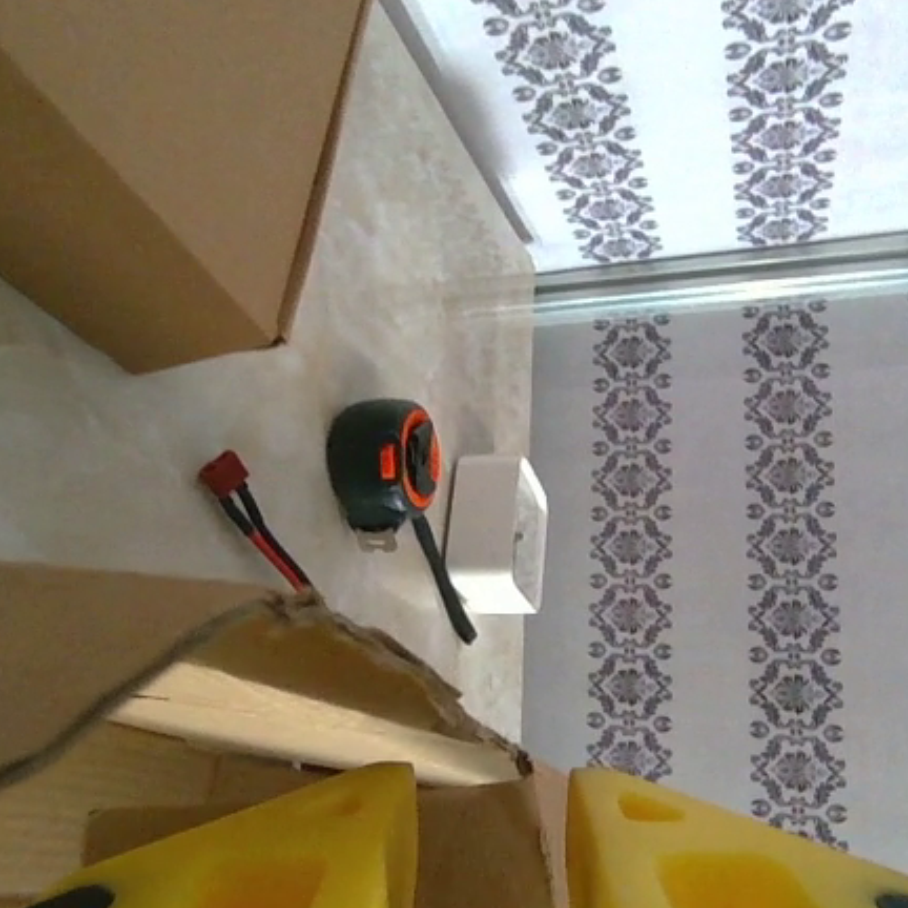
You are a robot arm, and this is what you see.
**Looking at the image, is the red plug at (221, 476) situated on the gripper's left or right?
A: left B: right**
A

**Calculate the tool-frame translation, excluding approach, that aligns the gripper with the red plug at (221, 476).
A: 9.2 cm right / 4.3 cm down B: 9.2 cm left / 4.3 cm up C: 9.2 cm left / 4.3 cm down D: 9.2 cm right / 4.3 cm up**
C

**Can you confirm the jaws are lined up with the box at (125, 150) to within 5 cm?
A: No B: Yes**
A

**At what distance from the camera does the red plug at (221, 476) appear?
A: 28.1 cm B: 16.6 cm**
A

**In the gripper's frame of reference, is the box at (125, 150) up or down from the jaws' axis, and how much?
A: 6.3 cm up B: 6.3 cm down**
A

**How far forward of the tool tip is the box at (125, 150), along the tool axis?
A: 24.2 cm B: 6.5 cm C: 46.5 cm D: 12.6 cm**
D

